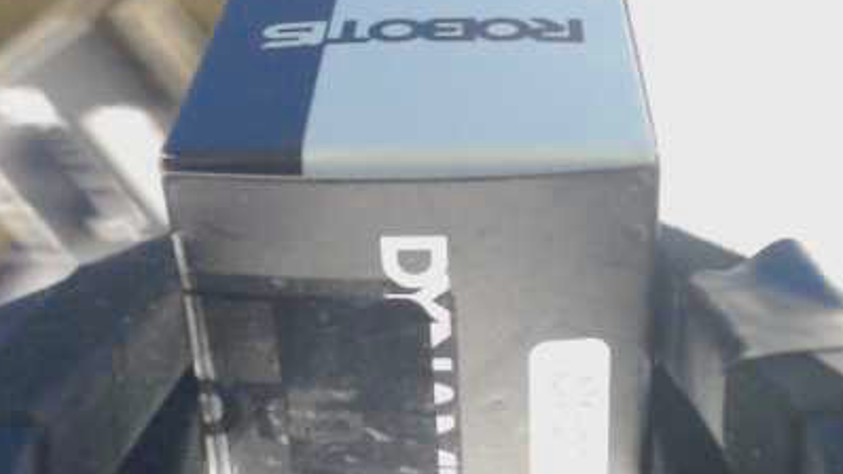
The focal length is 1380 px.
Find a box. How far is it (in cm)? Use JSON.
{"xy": [409, 163], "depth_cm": 11.6}
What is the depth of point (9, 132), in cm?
33.2
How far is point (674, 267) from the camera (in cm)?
12.9
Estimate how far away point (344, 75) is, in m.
0.13
